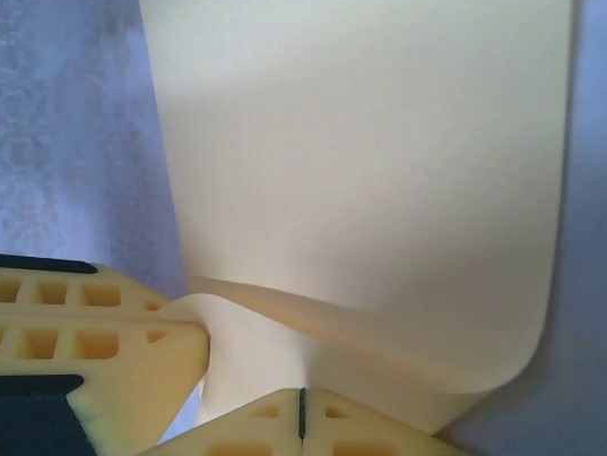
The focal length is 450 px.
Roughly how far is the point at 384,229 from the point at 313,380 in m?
0.04

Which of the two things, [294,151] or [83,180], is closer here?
[294,151]

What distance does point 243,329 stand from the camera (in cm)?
10.8

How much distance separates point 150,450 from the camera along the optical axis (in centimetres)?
6.5

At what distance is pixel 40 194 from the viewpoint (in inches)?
9.90

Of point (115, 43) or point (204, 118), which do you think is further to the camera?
point (115, 43)

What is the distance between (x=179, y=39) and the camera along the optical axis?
111 millimetres

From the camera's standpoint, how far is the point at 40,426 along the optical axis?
87 millimetres

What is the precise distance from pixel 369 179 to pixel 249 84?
37mm

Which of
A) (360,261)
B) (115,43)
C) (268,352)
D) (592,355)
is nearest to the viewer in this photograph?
(592,355)

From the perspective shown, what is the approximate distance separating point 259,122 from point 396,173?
36 mm

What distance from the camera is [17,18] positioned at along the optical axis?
0.23 m

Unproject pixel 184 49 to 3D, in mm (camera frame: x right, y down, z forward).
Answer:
(-29, -44, 110)

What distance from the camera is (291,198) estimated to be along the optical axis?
9.0cm

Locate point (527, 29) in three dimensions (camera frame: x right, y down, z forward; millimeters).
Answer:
(27, -24, 54)

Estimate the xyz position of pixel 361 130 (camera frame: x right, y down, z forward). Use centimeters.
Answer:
(1.0, -1.6, 7.4)

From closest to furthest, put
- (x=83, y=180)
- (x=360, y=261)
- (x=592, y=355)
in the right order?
(x=592, y=355) → (x=360, y=261) → (x=83, y=180)

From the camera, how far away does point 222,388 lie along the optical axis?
12.1cm

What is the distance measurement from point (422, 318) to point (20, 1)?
0.25 m

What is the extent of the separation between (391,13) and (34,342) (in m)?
0.10

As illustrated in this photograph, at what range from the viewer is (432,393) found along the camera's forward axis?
0.07m

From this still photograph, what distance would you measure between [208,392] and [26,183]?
21.8 cm

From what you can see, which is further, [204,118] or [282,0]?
[204,118]
